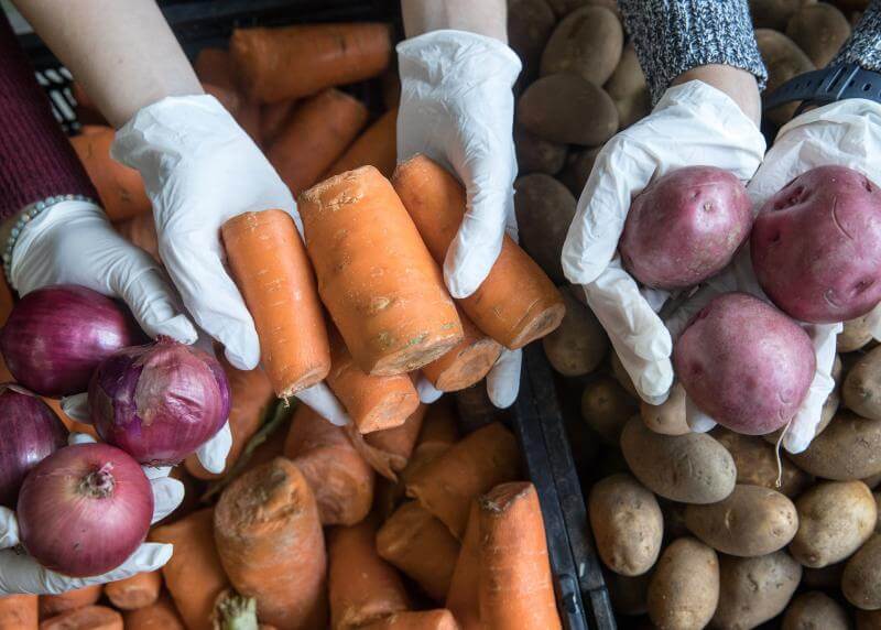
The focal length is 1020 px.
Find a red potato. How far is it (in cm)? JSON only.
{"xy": [744, 364], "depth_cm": 51.4}
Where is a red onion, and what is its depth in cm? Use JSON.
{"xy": [159, 401], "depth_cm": 52.0}
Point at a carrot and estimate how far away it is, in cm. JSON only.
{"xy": [377, 274], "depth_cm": 55.6}
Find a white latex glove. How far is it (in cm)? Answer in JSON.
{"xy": [470, 149], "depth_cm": 58.9}
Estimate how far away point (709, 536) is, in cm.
61.8
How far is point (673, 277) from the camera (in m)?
0.53
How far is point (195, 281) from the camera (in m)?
0.57
